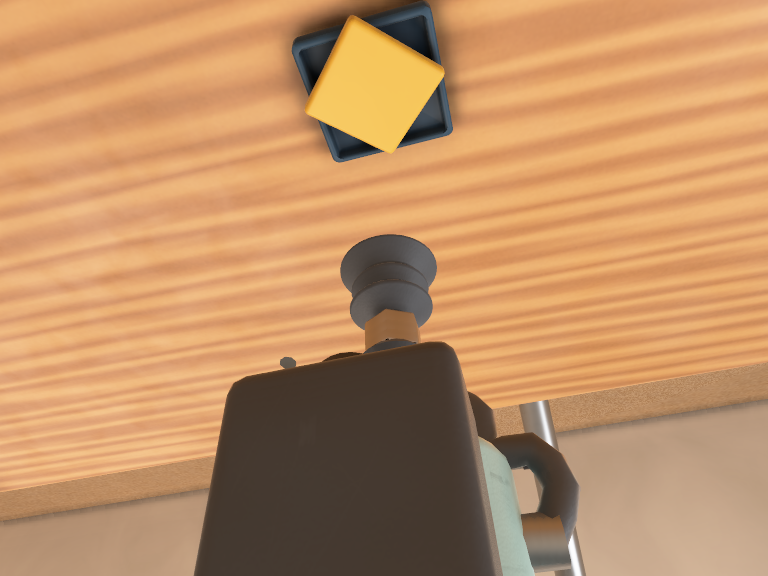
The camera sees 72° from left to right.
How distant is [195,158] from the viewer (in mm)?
229

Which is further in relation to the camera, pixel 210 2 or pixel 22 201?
pixel 22 201

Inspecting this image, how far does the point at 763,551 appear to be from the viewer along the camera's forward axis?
63.48 inches

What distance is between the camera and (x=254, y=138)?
0.223 meters

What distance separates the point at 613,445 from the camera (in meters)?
1.935

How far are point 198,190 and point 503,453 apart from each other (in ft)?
0.646

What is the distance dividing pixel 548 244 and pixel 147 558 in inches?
93.61

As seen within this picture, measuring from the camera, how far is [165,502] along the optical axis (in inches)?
88.67

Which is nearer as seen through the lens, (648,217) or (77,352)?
(648,217)

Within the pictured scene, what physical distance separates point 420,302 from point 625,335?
10.34 inches

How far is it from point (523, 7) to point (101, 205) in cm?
20.1

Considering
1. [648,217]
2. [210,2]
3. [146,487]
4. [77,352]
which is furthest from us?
[146,487]

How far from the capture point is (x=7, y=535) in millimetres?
2345

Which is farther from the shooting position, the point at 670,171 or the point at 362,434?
the point at 670,171

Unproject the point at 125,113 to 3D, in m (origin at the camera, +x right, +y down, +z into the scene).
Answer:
(-0.105, -0.071, 0.212)

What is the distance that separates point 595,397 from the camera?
1.842 m

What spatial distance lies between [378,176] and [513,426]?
1886 millimetres

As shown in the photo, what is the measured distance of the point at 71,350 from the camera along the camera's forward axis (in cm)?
32.3

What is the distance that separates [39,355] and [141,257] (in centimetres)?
12.0

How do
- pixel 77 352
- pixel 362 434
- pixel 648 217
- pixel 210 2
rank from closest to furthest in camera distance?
pixel 362 434, pixel 210 2, pixel 648 217, pixel 77 352

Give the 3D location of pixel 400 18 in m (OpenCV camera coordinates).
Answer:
(0.006, -0.094, 0.183)

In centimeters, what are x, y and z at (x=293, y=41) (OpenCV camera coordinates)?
(-3.3, -9.1, 19.2)

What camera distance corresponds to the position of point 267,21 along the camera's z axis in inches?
7.45
